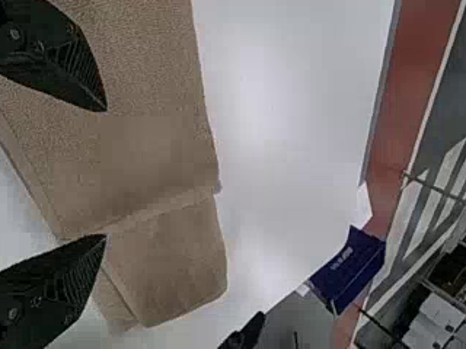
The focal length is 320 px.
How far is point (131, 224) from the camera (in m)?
0.33
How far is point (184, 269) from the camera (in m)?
0.41
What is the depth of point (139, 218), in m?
0.34
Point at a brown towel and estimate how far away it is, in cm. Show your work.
Position in the image: (117, 166)
Endpoints: (21, 176), (213, 144)
Span in pixels = √((213 - 21)² + (176 - 144)²) = 195 px
Physical span ≈ 18.0 cm
Depth = focal length · physical span / span in pixels = 320 · 18.0 / 195 = 29.5 cm
